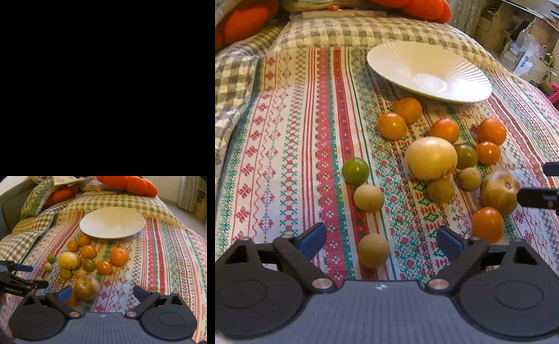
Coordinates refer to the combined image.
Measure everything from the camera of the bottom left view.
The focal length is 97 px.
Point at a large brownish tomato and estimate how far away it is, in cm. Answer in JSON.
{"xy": [87, 287], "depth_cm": 16.9}
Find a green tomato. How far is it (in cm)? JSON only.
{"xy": [51, 258], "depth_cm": 25.7}
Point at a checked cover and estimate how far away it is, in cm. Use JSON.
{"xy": [32, 225], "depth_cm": 40.3}
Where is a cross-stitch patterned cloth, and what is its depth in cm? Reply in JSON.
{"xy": [168, 260], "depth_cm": 22.5}
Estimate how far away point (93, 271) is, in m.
0.23
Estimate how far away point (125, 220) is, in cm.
31.9
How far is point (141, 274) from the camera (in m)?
0.21
